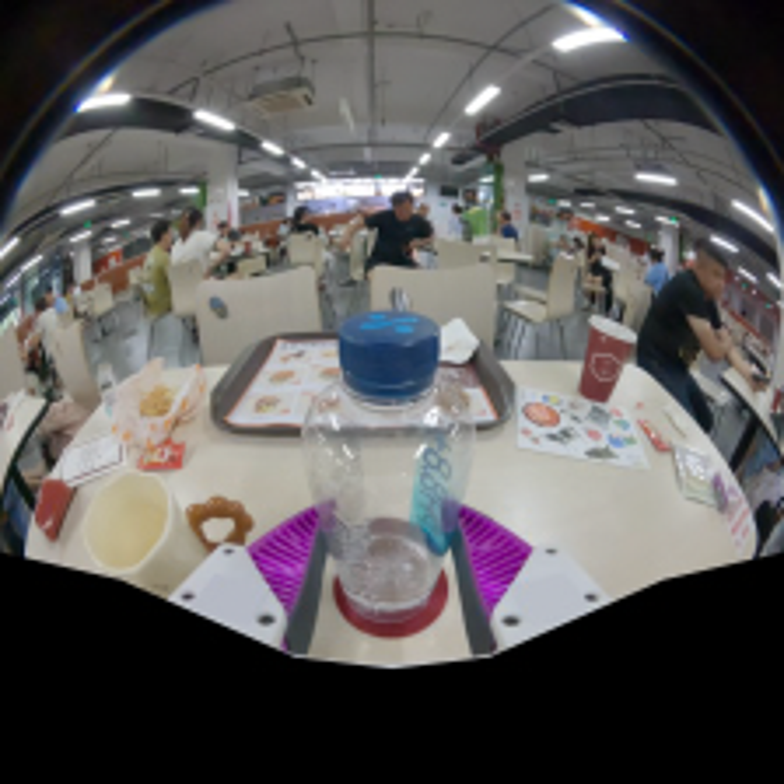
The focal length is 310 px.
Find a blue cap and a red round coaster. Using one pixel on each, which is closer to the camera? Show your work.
Blue cap: at (386, 348), depth ≈ 7.7 cm
Red round coaster: at (390, 624), depth ≈ 17.5 cm
Depths: 7.7 < 17.5
Answer: blue cap
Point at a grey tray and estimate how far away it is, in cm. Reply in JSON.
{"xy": [264, 379], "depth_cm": 46.5}
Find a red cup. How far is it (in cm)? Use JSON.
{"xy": [607, 355], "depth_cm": 38.1}
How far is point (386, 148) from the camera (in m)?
5.18
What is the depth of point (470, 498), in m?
0.28
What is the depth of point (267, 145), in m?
4.06
